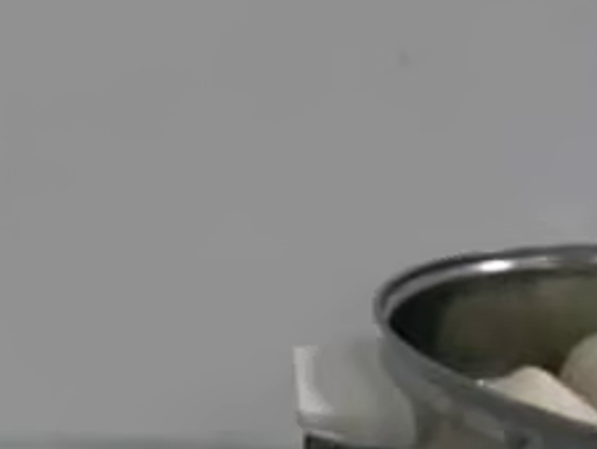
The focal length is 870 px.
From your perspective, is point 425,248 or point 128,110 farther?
point 425,248

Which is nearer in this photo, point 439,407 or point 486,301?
point 439,407

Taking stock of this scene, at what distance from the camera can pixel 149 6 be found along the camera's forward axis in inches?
25.87

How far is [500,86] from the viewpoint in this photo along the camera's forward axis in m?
0.698

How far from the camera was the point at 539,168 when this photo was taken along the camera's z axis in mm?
713

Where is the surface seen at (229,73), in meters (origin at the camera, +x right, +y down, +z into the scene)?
(-0.054, -0.115, 0.674)

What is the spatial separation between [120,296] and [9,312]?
9.4 cm

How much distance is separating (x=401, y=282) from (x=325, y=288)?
27.1 cm

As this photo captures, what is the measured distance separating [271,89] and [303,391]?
354mm

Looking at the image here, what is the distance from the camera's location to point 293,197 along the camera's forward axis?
0.698 meters

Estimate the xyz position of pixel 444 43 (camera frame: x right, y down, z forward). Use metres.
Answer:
(0.102, -0.132, 0.687)

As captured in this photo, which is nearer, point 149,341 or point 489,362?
point 489,362

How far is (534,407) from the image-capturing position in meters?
0.298

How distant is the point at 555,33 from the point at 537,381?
37.5cm

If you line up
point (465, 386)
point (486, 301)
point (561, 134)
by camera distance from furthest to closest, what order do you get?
1. point (561, 134)
2. point (486, 301)
3. point (465, 386)

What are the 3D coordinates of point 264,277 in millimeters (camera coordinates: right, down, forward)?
(-30, 42, 708)

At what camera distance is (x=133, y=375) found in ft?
2.336

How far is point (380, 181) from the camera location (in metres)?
0.702

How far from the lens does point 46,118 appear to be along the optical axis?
664mm

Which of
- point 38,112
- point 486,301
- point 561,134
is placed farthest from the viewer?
point 561,134

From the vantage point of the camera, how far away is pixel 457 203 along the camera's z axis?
28.04 inches

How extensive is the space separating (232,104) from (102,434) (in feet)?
0.964

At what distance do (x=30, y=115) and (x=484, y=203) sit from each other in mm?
355
